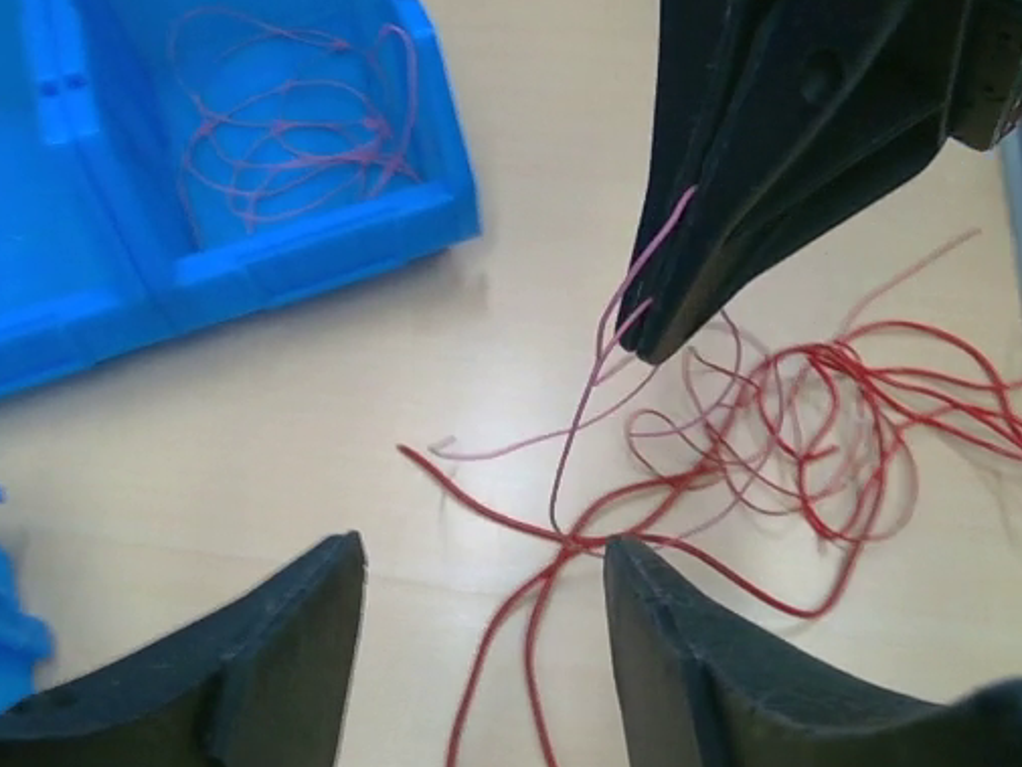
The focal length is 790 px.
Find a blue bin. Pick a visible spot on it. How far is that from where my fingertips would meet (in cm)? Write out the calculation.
Where the fingertips would meet: at (482, 549), depth ≈ 14.9 cm
Blue bin: at (213, 270), depth ≈ 34.5 cm
Forward = object depth - fingertip depth = 34.5 - 14.9 = 19.6 cm
Right of the fingertips ≈ -12.6 cm
Down from the fingertips ≈ -10.0 cm
Distance = √(forward² + right² + down²) = √(19.6² + (-12.6)² + (-10.0)²) = 25.4 cm
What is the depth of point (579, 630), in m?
0.329
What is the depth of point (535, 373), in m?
0.382
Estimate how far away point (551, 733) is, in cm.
31.2
